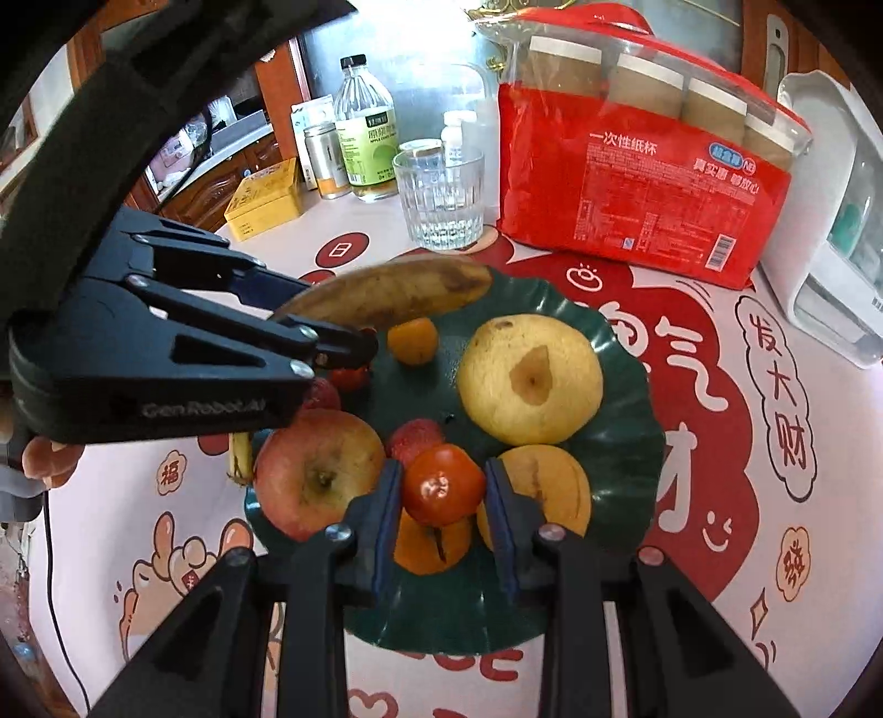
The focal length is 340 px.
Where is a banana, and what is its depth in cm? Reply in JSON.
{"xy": [386, 292], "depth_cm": 14.6}
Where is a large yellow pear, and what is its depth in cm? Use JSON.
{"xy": [529, 379], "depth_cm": 15.1}
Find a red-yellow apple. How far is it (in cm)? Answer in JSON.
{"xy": [317, 474], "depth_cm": 12.8}
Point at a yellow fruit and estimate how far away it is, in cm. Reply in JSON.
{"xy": [552, 486], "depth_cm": 11.8}
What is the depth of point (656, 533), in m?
0.148
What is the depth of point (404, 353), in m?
0.203
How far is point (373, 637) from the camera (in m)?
0.113
